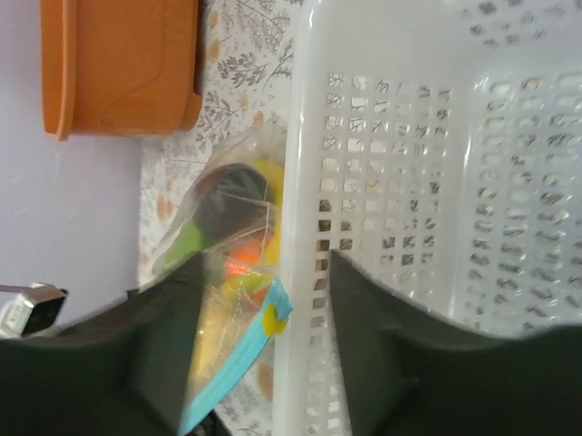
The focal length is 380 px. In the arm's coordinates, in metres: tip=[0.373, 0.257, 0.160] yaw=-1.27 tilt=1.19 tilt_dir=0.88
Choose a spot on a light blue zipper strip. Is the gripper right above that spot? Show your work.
Light blue zipper strip: at (253, 341)
Going straight down, the gripper lands at: (444, 244)
Offset right in the image ≈ -0.024 m
Offset up in the image ≈ -0.041 m
Image right, in the arm's axes = (cos(yaw), sin(yaw)) = (cos(-1.27), sin(-1.27)) = (0.296, -0.955)
Image up, in the arm's axes = (-sin(yaw), cos(yaw)) = (0.955, 0.296)
Move = offset right · image right + offset up · image up = -0.024 · (0.296, -0.955) + (-0.041) · (0.955, 0.296) = (-0.046, 0.011) m
Target = tip + move = (0.373, 0.257) + (-0.046, 0.011) = (0.327, 0.268) m
Length of the move = √((-0.046)² + 0.011²) = 0.047 m
Lined up (within 0.02 m)? 0.047 ≥ 0.02, so no
